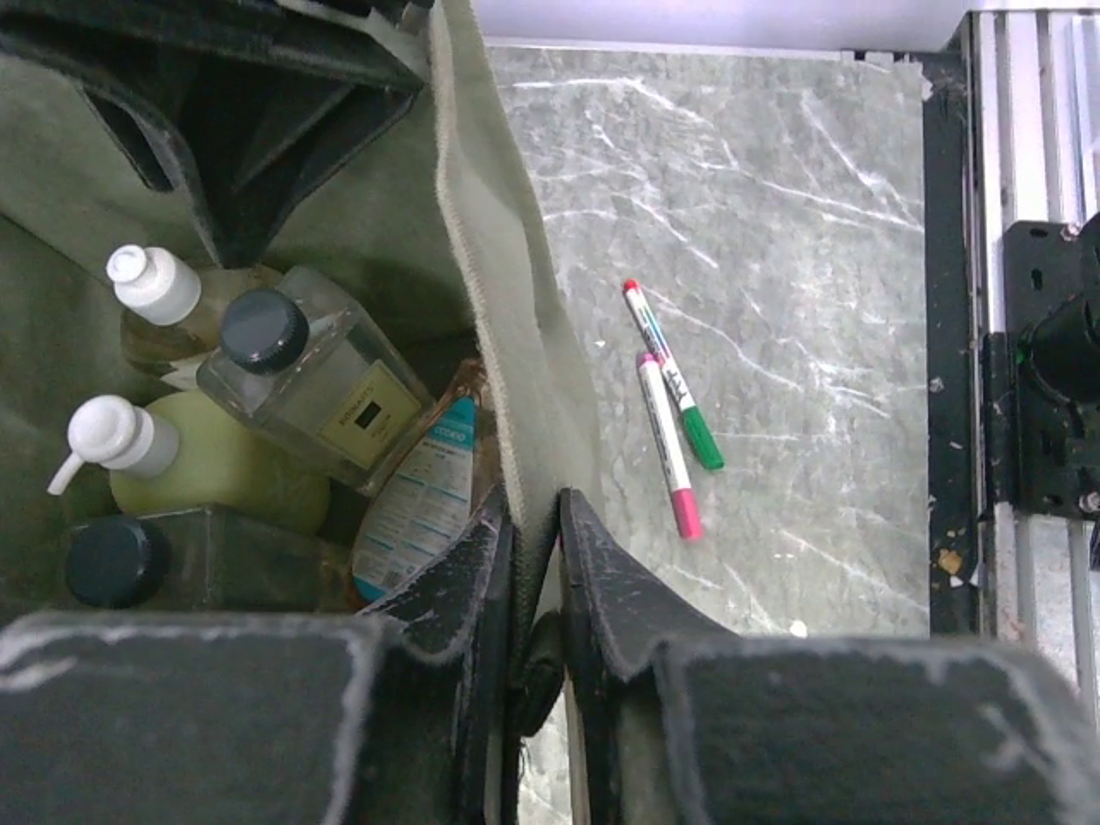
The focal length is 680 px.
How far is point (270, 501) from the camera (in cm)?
33.5
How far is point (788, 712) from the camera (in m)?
0.031
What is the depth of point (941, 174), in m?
0.480
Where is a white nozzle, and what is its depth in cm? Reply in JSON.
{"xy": [112, 433], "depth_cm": 28.6}
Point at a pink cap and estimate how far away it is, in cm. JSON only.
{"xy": [690, 523], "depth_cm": 40.7}
